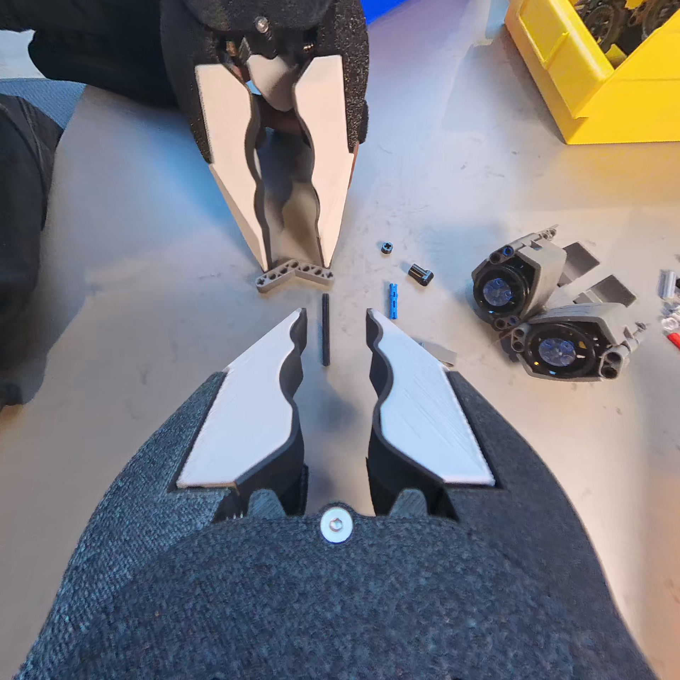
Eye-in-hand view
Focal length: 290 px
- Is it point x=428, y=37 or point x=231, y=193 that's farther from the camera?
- Point x=428, y=37
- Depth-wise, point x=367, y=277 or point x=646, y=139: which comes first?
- Point x=367, y=277
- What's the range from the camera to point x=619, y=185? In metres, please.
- Around 0.233 m
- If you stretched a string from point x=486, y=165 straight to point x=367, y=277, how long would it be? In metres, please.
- Around 0.148 m
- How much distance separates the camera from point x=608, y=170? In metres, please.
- Around 0.238 m
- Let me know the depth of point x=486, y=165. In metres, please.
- Around 0.234 m
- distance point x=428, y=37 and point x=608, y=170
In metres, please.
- Around 0.221 m
